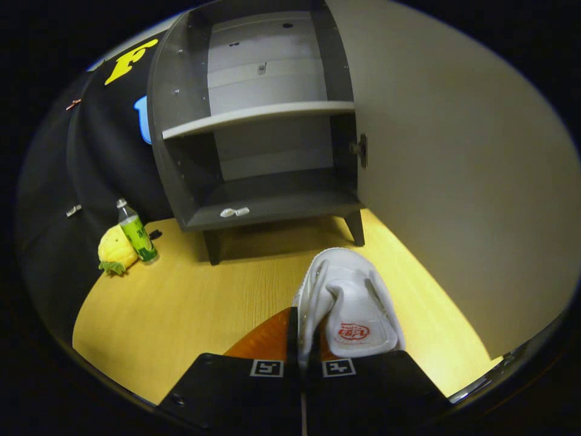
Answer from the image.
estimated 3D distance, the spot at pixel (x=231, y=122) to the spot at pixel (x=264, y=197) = 179 mm.
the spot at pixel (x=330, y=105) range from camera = 251 mm.
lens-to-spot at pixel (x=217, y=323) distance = 256 mm.
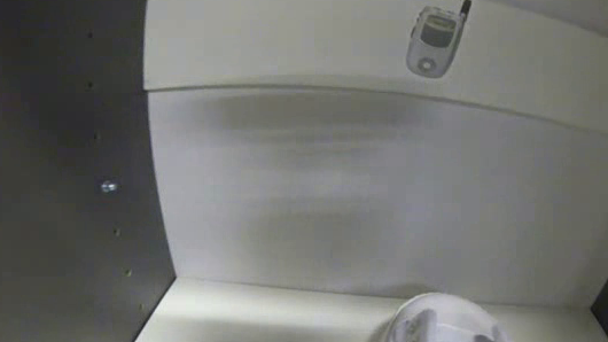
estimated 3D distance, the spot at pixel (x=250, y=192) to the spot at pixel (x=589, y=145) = 208 mm.
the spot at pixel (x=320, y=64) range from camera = 192 mm.
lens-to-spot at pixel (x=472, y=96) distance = 185 mm.
